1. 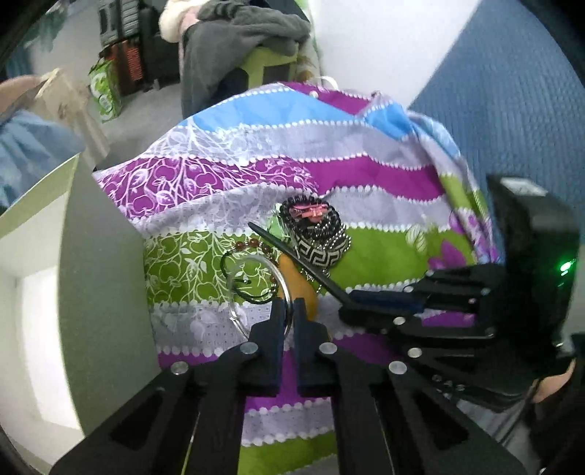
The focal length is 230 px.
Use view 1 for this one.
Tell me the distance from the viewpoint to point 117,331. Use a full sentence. Point 117,331 lies at roughly 92 mm from the camera.
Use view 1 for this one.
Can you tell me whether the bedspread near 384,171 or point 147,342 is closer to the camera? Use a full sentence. Out of the bedspread near 384,171 and point 147,342, closest to the camera is point 147,342.
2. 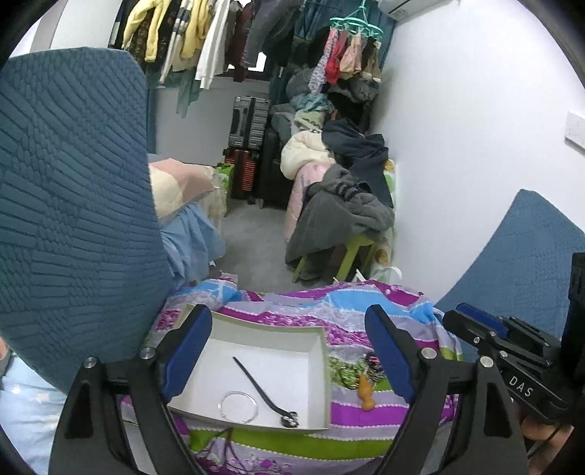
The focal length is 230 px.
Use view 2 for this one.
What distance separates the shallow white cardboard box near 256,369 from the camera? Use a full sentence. The estimated depth of the shallow white cardboard box near 256,369 from the camera is 381 mm.
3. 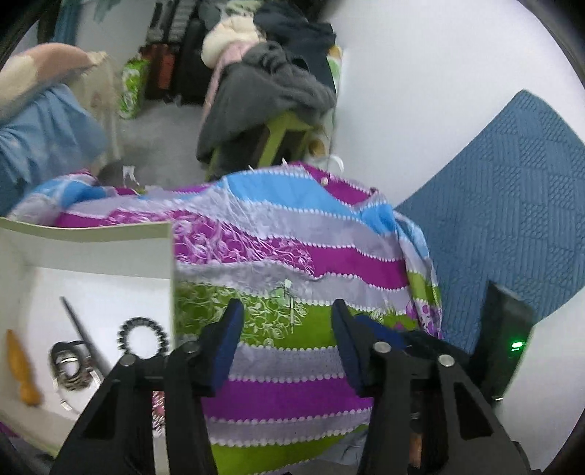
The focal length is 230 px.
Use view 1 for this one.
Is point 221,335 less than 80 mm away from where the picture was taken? no
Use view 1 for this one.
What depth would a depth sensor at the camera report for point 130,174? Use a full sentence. The range from the camera to point 130,174 is 173 mm.
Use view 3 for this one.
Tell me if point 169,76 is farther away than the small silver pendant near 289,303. yes
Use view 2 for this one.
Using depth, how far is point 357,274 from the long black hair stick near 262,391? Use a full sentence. distance from point 357,274 to the long black hair stick near 262,391 is roughly 668 mm
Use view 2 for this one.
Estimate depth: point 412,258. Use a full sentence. Point 412,258 appears at a camera distance of 859 mm.
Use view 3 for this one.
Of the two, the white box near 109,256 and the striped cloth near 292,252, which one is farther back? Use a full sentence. Comparing the striped cloth near 292,252 and the white box near 109,256, the more distant object is the striped cloth.
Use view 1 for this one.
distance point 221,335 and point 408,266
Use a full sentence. The real-world distance between point 221,335 and point 408,266 is approximately 194 mm.
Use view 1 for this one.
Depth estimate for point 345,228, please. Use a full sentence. The scene depth at point 345,228 is 220 mm.
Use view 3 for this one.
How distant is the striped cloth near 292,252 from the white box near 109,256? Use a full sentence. The distance from the white box near 109,256 to the striped cloth near 292,252 is 229 mm.
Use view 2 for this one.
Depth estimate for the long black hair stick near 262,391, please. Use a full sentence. The estimated depth of the long black hair stick near 262,391 from the camera is 341 mm.
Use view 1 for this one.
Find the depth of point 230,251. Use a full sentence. The scene depth at point 230,251 is 188 mm.
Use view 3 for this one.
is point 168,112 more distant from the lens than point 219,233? yes
